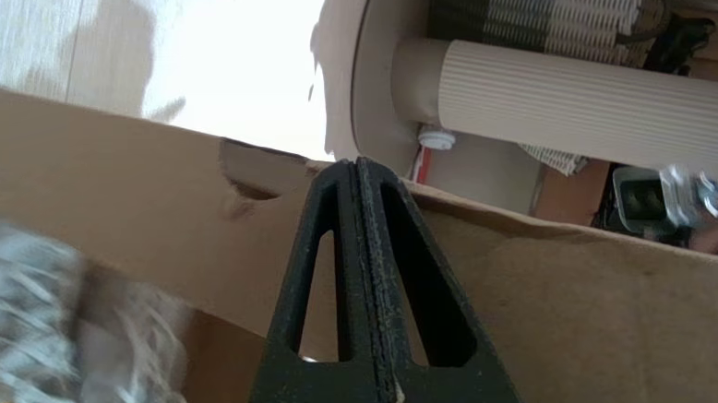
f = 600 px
Query: Which of the ribbed round table leg at column 637, row 112 and pixel column 491, row 19 is at the front, depth-wise?
Result: The ribbed round table leg at column 637, row 112.
Query: depth from camera for pixel column 664, row 104
[cm] Round it.
Result: Approx. 100cm.
Query: camera to pixel column 676, row 116 distance pls
[cm] Round it.
Result: Approx. 99cm.
Query: Looking at this photo, what's the depth of pixel column 581, row 144, in cm? Round it.
Result: Approx. 105cm.
